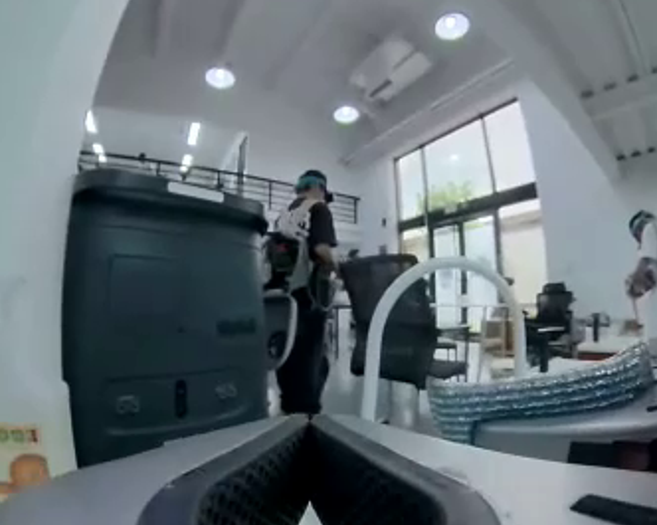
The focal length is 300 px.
**Question:** How far does pixel x=20, y=264 lie from the point of view of this shot, in cm? Reply in plain English.
**Answer:** Approximately 25.6 cm.

**Question:** What's the camera's distance to pixel x=293, y=514, in cm? Reply in plain English.
**Answer:** It's roughly 8.8 cm from the lens.

**Question:** Is pixel x=323, y=363 nearer the camera than pixel x=194, y=191 is?
**Answer:** no

**Question:** The dark cabinet near x=167, y=298 — depth, in cm? Reply in plain English.
**Answer:** It's roughly 58.7 cm from the lens.

**Question:** Is it pixel x=289, y=8 or pixel x=268, y=82 that's farther from the camera? Reply in plain English.
**Answer:** Probably pixel x=268, y=82.

